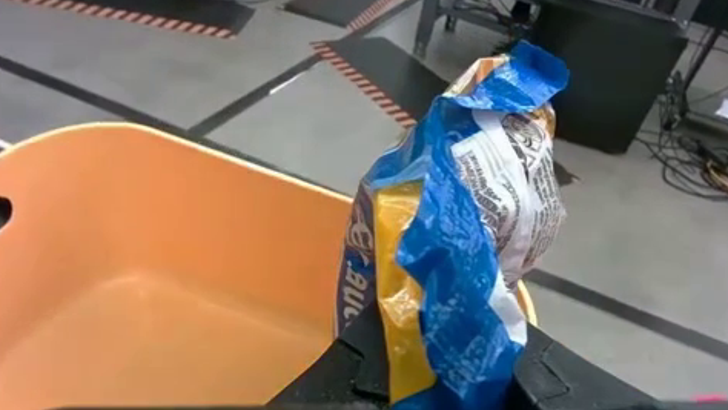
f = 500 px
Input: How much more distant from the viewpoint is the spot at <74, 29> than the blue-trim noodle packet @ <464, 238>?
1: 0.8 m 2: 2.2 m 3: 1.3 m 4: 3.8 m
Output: 2
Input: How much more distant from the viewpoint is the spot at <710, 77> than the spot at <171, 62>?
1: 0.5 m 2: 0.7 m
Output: 2
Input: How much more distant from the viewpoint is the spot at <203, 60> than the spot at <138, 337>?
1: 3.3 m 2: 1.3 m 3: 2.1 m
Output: 3
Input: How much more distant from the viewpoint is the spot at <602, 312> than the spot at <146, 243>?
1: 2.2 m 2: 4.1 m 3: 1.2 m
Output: 3
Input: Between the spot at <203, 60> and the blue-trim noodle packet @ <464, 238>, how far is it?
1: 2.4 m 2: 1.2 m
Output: 1
